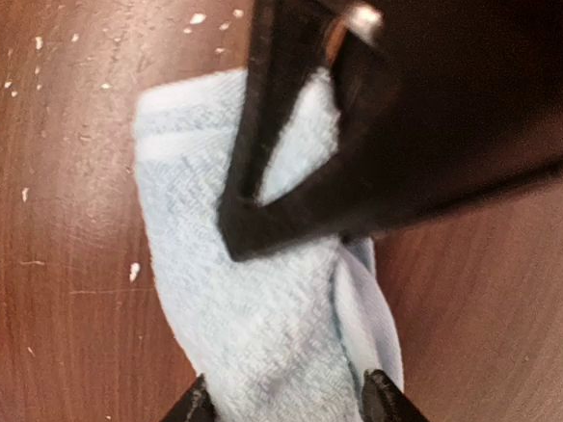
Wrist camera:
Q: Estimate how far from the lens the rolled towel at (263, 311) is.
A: approximately 0.076 m
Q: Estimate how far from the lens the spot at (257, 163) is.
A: approximately 0.072 m
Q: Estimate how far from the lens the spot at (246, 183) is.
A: approximately 0.073 m
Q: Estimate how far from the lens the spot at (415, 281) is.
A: approximately 0.131 m
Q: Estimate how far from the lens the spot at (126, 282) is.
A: approximately 0.127 m
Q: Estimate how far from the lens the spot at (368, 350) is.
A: approximately 0.084 m
